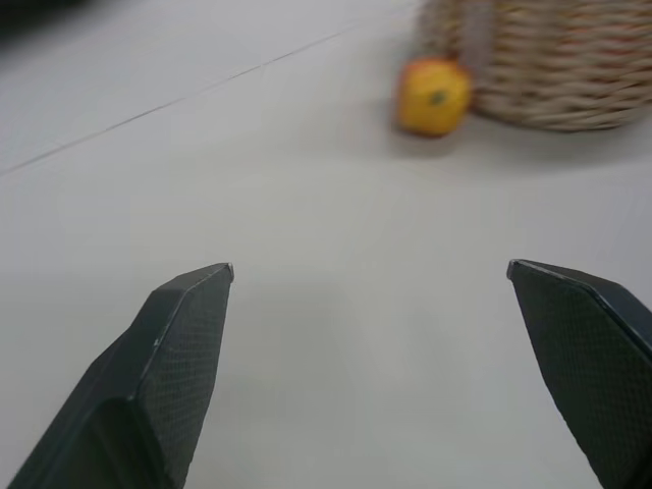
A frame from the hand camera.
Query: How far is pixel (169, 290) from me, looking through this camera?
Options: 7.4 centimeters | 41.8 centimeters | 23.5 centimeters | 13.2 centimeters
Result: 7.4 centimeters
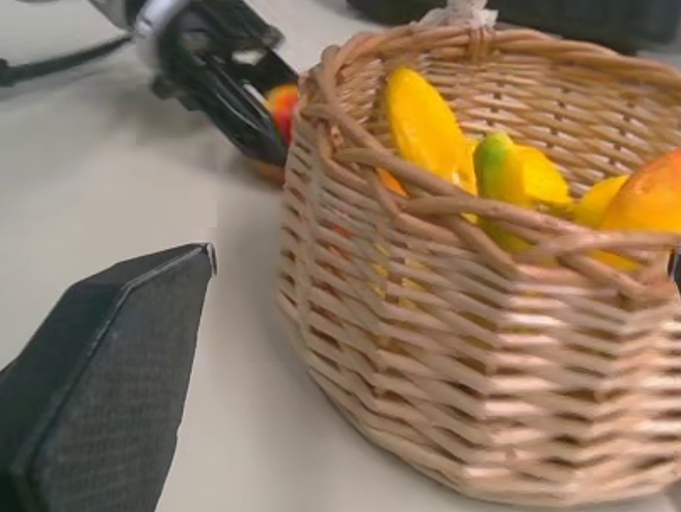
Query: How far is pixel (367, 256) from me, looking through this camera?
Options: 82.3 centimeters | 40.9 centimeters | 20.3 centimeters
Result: 20.3 centimeters
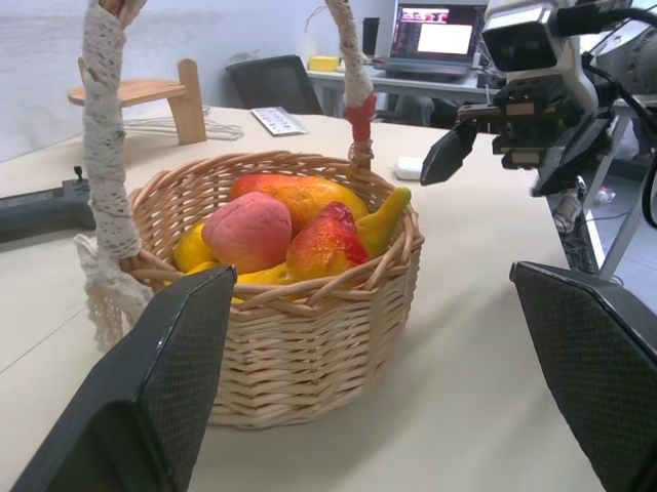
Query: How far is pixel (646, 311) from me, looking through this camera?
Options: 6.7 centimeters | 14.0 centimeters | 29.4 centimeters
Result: 6.7 centimeters
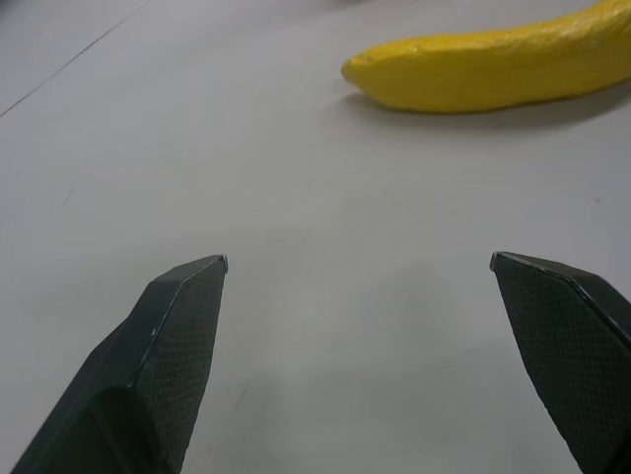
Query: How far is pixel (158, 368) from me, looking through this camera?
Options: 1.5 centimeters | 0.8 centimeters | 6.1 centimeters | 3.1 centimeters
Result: 6.1 centimeters
